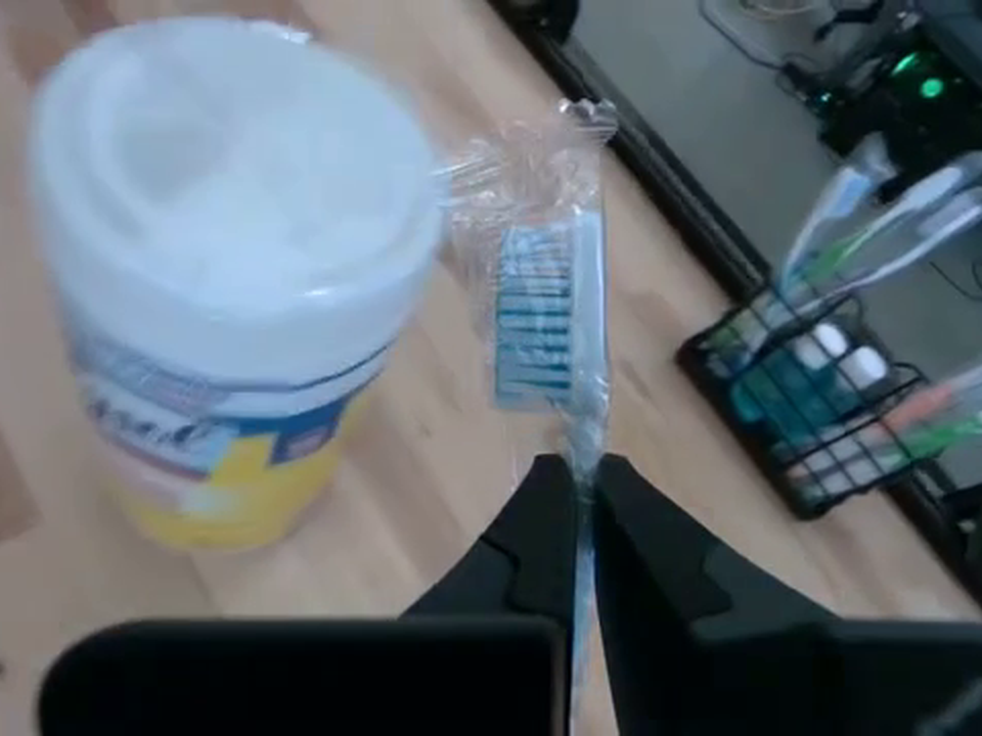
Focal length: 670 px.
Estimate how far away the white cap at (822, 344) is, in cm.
40.7
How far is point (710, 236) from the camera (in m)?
0.566
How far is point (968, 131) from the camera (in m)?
2.321
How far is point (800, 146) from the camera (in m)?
2.521
